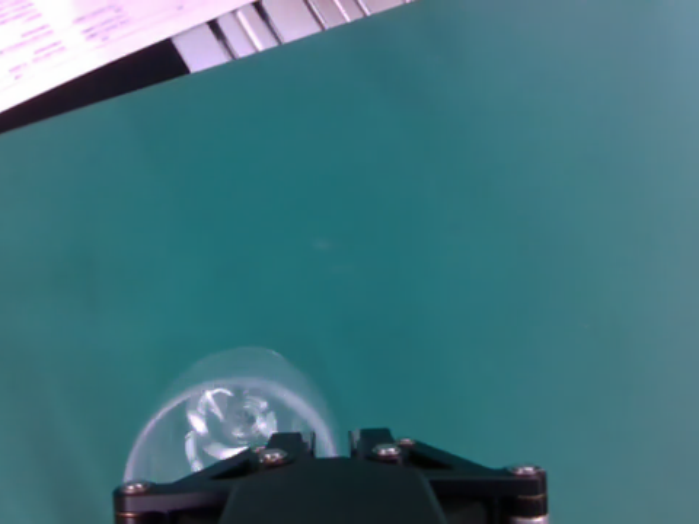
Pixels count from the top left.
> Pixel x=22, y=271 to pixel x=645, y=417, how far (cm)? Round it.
43 centimeters or so.
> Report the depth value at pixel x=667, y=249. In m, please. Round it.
Roughly 0.53 meters.
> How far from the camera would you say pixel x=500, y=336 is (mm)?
It's roughly 462 millimeters from the lens.
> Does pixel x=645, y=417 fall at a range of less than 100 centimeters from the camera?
Yes
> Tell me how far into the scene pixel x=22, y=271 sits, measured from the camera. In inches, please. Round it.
Pixel x=22, y=271 sits about 15 inches away.
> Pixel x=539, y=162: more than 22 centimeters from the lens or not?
Yes
